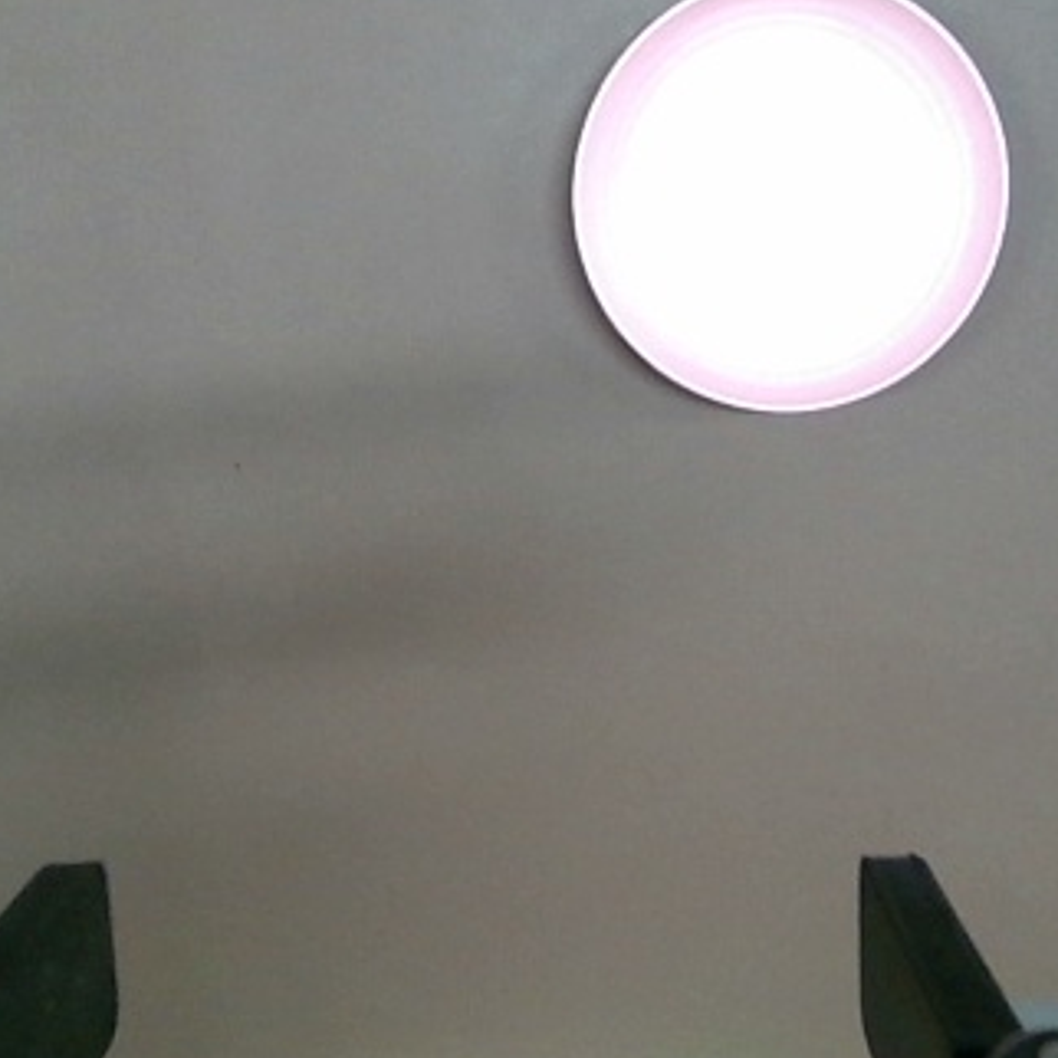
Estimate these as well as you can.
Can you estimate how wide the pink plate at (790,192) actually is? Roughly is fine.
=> My estimate is 20 centimetres.
